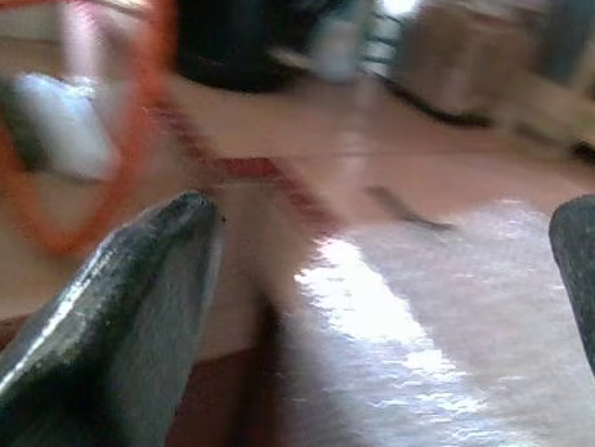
From the viewpoint of this photo, the shiny plastic sheet near x=447, y=369 is 22 cm away.
The point at x=184, y=159 sits 35 cm from the camera.
Of the point at x=442, y=354 and the point at x=307, y=322, the one farther from the camera is the point at x=307, y=322.
